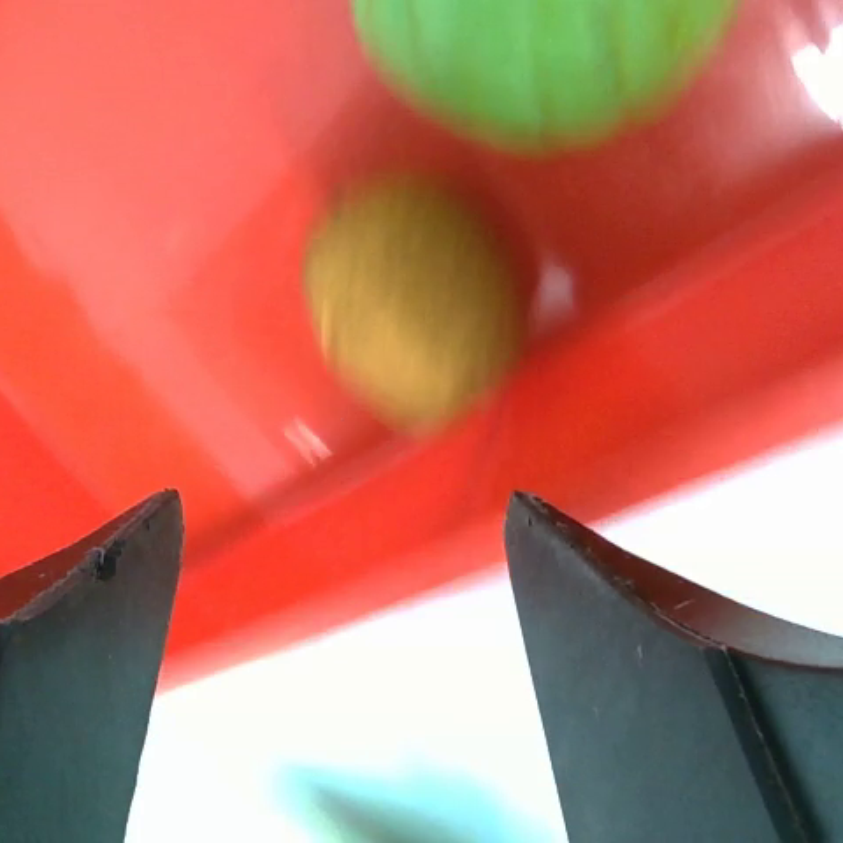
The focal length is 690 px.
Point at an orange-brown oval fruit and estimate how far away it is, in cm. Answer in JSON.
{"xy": [417, 311], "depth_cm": 17.3}
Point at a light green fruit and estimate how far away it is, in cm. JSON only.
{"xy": [525, 74], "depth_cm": 14.8}
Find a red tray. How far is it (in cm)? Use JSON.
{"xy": [50, 206], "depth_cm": 25.3}
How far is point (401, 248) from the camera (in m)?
0.172
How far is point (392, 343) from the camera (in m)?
0.176
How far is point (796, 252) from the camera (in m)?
0.150
